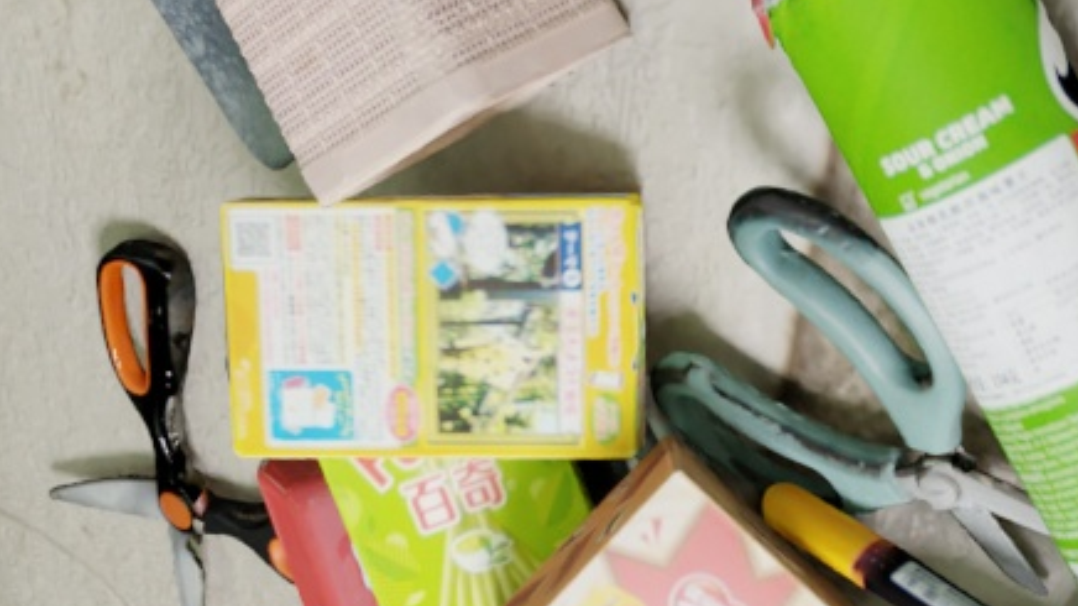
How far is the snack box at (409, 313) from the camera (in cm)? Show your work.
Edges: (224, 321), (644, 321)
Physical size across the view ≈ 14.1 cm
Size in the image = 644 − 224 = 420 px
Focal length ≈ 2270 px
Distance = focal length × physical size / size in the image = 2270 × 14.1 / 420 = 76.2 cm
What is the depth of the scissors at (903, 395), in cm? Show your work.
Edges: (655, 392), (1052, 587)
Physical size across the view ≈ 13.9 cm
Size in the image = √((1052 − 655)² + (587 − 392)²) = 442 px
Distance = focal length × physical size / size in the image = 2270 × 13.9 / 442 = 71.4 cm
